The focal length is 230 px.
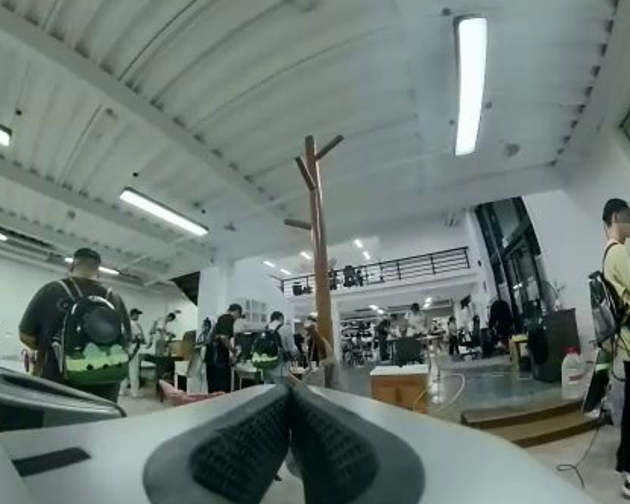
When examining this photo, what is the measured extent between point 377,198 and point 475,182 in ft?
4.830

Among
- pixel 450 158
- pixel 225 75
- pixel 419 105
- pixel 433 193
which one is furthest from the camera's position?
pixel 433 193

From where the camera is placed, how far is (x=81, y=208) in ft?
7.844

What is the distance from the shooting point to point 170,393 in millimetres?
1221

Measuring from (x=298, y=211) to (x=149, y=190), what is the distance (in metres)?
2.212

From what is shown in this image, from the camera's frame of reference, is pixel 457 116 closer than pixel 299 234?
Yes

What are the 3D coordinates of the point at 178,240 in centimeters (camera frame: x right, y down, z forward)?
(-251.5, -24.7, 382.8)

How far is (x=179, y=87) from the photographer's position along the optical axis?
1546 mm

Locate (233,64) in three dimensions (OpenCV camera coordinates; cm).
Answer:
(-59.8, -149.0, 148.4)

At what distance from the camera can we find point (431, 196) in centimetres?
323.5

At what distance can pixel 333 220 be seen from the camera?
378.2cm

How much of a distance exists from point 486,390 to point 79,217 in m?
7.544

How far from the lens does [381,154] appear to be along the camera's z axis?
8.470 ft

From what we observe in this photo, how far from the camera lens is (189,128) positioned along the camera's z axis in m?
1.948

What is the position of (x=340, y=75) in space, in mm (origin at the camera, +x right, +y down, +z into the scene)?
(241, -1468, 1690)

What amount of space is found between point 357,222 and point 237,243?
7.746 ft

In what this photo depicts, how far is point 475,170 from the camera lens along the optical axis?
2848mm

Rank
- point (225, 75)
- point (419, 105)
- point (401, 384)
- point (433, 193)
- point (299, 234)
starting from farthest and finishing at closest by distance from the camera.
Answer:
point (299, 234), point (433, 193), point (401, 384), point (419, 105), point (225, 75)

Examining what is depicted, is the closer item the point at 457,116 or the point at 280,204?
the point at 457,116

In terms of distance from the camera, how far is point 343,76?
1707 mm

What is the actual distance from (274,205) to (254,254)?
1.416 m

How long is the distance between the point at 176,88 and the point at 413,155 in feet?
8.375

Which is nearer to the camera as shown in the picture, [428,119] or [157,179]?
[428,119]
